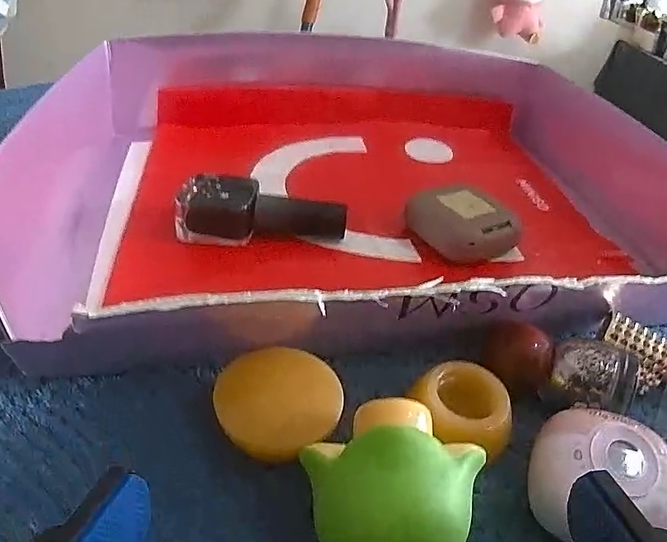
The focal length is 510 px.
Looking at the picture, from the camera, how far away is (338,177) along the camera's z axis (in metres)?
0.292

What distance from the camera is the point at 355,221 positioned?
253 mm

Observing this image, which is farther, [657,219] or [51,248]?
[657,219]

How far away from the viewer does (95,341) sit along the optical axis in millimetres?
139

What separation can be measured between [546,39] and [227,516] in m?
1.611

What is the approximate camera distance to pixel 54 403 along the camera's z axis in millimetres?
149

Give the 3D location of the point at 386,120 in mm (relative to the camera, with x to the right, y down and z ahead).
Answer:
(37, -109, 355)

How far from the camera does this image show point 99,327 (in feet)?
0.437

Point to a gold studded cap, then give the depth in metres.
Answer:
[642,348], 0.170 metres

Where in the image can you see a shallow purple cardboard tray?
(32, 199)

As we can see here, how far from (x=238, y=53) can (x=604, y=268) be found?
25.6cm

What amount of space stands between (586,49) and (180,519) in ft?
5.625

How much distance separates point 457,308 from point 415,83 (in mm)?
239

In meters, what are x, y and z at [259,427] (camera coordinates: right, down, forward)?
(-0.021, 0.043, 0.135)

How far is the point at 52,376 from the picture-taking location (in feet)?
0.510

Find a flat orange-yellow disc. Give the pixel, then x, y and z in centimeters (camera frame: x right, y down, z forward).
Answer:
(277,403), at (-1.6, 3.7, 14.0)

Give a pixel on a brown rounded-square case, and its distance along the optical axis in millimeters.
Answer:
(464,221), 229 millimeters

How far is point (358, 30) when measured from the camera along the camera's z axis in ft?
4.220

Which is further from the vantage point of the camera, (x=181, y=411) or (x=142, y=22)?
(x=142, y=22)

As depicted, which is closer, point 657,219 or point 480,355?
point 480,355

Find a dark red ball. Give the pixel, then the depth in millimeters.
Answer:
[518,353], 163 millimeters

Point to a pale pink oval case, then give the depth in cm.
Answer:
(566, 464), 12.6 cm

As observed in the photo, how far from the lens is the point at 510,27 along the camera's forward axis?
4.102 ft
